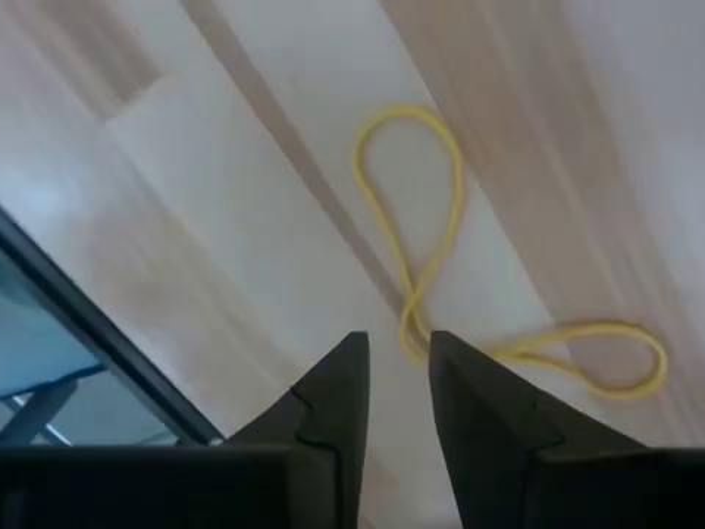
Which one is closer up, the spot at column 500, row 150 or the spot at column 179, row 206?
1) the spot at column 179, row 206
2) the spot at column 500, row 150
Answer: 2
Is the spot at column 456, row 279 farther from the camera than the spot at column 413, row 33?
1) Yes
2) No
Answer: 1
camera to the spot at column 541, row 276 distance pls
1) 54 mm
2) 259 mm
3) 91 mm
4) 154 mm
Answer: 4
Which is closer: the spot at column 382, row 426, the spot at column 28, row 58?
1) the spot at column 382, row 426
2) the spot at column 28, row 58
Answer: 2
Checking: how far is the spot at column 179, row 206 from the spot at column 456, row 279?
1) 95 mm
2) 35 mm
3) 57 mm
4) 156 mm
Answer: 1
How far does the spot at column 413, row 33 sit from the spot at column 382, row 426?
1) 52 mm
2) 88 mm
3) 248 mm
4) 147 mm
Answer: 4
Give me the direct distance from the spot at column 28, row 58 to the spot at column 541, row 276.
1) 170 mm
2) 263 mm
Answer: 1
